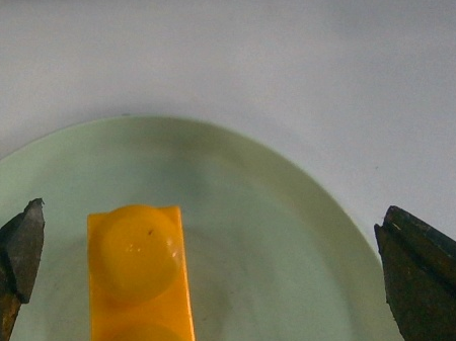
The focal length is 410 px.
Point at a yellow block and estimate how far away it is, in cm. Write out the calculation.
Location: (139, 283)
Opposite edges: (89, 290), (189, 287)
Apparent span = √((189 - 89)² + (290 - 287)²) = 100 px
Actual span ≈ 2.5 cm
Distance = focal length · actual span / apparent span = 410 · 2.5 / 100 = 10.2 cm
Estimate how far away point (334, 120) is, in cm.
19.3
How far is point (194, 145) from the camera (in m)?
0.17
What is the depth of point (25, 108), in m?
0.19
